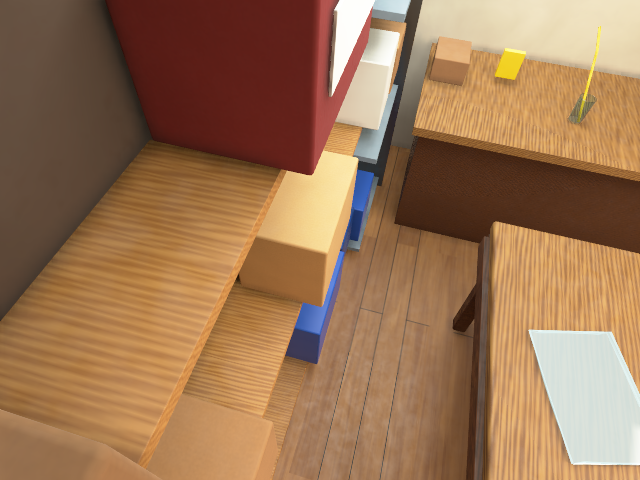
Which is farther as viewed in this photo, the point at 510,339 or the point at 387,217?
the point at 387,217

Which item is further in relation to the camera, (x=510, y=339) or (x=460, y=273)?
(x=460, y=273)

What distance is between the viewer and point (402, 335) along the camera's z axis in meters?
2.258

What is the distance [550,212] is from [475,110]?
72.8 centimetres

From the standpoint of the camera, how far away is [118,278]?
1.896 ft

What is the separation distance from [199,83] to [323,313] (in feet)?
4.462

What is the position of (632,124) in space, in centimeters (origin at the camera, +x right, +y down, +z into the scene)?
(156.7, -57.9, 211.0)

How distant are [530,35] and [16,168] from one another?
8.727 feet

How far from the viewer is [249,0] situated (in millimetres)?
509

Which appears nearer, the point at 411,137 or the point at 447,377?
the point at 447,377

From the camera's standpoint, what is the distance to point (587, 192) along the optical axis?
2.163m

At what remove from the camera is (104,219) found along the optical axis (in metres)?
0.640

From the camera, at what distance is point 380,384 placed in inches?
82.36

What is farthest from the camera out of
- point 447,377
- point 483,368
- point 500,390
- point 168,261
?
point 447,377

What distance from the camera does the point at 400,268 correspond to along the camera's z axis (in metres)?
2.523

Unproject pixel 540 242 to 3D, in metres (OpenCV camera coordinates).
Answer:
(0.909, 0.010, 1.735)

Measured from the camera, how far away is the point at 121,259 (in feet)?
1.959

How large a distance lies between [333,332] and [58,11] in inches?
76.58

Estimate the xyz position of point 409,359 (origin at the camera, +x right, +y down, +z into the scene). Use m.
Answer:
(0.463, 0.619, 2.177)

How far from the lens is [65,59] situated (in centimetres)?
53.6

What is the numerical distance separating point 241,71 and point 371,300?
192.5 cm

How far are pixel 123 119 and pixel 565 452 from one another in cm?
144.7

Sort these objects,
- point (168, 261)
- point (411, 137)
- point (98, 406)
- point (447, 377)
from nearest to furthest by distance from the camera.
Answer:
point (98, 406) → point (168, 261) → point (447, 377) → point (411, 137)
